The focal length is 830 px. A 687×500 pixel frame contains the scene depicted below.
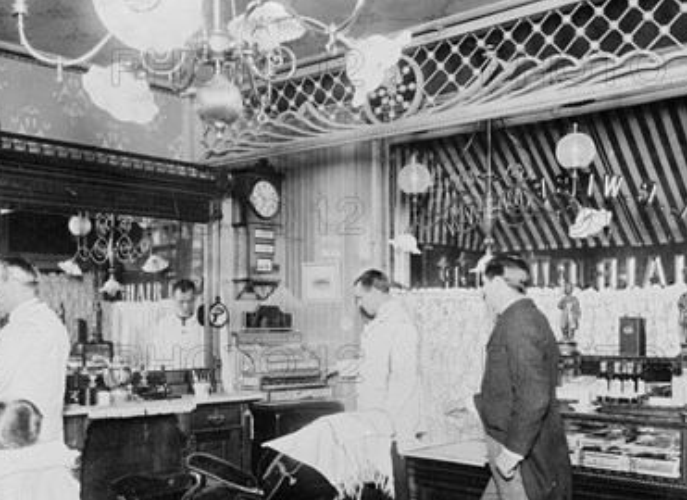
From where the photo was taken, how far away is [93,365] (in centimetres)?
552

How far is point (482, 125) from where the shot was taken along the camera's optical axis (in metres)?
5.36

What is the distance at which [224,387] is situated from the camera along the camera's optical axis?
626 cm

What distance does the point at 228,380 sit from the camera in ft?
20.6

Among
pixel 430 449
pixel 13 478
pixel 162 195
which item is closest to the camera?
pixel 13 478

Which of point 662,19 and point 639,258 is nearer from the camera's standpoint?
point 662,19

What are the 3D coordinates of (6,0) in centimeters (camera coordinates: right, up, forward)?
(-195, 144, 477)

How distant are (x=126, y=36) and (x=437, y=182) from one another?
17.0ft

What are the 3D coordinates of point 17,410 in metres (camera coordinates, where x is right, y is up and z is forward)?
(-1.35, -0.66, 3.32)

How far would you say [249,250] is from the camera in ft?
21.3

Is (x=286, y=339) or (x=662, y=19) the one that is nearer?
(x=662, y=19)

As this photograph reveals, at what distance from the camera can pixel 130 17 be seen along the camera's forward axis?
2244 mm

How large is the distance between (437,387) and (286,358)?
1.16 meters

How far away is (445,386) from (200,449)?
178 centimetres

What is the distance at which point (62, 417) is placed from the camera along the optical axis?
4.30 meters

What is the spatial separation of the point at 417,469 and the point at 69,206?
9.35 ft

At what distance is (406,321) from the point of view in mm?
5643

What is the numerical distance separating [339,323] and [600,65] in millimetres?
2956

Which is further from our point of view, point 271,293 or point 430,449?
point 271,293

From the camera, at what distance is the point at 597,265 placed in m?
8.08

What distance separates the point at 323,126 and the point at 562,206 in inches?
95.0

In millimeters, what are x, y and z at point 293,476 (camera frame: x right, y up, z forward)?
(-235, -1064, 3829)

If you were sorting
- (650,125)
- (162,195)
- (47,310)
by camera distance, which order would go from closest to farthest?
(47,310) → (162,195) → (650,125)
